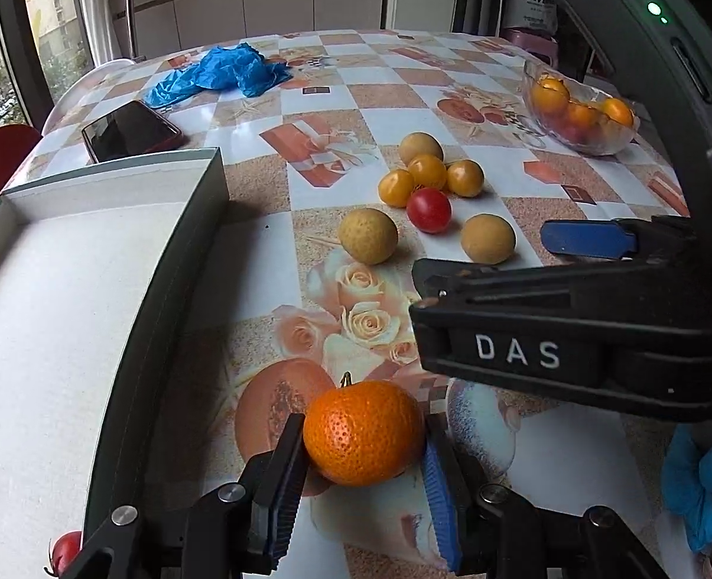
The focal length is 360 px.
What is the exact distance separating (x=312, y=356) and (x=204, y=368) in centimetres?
4.5

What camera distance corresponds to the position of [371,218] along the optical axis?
0.520 feet

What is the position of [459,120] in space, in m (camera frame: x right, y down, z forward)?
(0.087, -0.148, 0.283)

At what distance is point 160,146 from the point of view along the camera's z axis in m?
0.242

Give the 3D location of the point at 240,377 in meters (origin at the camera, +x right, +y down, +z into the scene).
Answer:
(-0.045, 0.034, 0.135)

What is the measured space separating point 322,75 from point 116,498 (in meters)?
0.397

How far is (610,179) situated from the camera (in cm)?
25.2

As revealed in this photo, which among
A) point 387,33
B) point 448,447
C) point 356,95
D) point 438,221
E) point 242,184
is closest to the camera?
point 448,447

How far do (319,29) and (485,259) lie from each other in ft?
5.228

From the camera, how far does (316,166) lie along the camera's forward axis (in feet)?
0.734

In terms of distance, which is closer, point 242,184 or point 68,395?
point 68,395

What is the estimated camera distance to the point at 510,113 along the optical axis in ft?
1.012

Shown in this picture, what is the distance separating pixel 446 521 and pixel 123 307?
0.536 ft

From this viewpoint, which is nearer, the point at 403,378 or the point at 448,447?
the point at 448,447

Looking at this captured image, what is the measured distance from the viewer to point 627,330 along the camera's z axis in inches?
2.12

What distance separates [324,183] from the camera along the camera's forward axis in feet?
0.697

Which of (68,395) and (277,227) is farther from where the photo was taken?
(277,227)

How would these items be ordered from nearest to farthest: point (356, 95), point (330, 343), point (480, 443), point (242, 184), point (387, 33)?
point (480, 443), point (330, 343), point (242, 184), point (356, 95), point (387, 33)

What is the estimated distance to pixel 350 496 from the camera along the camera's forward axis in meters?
0.109

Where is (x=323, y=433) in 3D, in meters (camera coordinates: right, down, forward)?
(-0.009, 0.040, 0.097)

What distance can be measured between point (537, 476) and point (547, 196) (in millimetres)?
184

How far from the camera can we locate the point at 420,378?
0.138 metres

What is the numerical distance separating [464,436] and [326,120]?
24.5 centimetres
